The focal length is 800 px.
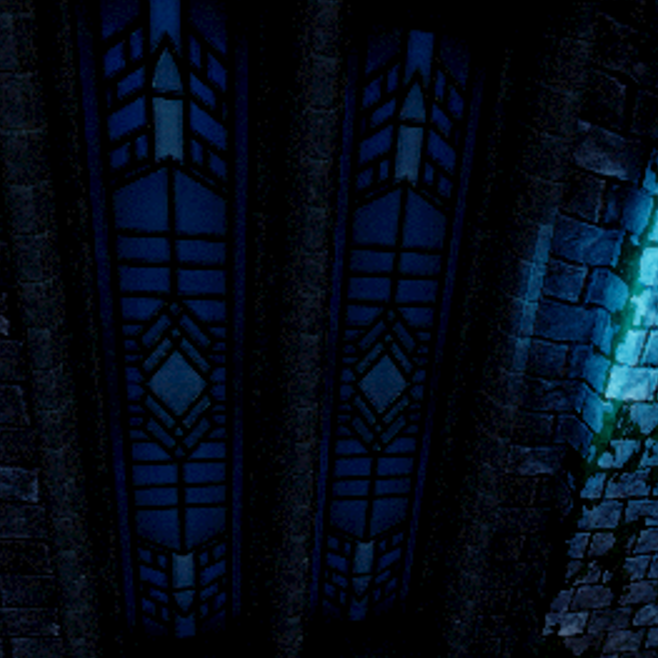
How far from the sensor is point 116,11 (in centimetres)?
340

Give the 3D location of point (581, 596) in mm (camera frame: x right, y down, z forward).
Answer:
(1396, 1477, 4089)

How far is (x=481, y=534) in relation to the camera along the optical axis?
400 cm

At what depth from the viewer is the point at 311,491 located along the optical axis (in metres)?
3.84

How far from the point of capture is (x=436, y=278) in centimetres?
399

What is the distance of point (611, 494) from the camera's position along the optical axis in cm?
386

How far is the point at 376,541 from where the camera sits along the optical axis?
4.48 metres

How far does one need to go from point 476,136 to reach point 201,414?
1.82 meters

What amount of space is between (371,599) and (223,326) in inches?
75.4

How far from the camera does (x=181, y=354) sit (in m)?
3.89

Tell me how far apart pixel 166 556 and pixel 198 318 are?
1.33 meters

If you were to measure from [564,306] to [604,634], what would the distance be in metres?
1.98

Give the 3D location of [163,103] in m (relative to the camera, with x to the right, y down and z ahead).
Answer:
(-0.61, -0.83, 3.53)

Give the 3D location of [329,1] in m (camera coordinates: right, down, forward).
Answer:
(0.03, -1.06, 3.04)

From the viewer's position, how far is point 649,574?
4129mm

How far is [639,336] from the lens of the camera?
11.7 feet
